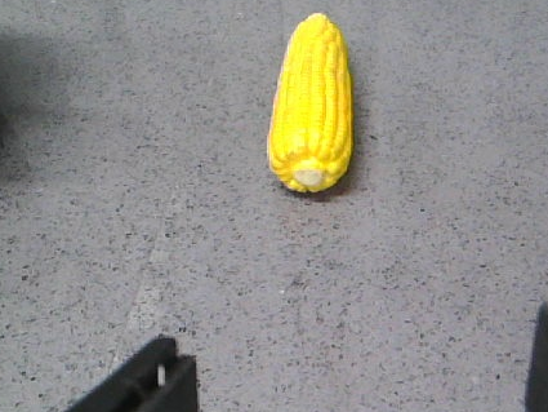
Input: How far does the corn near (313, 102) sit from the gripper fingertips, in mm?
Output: 290 mm
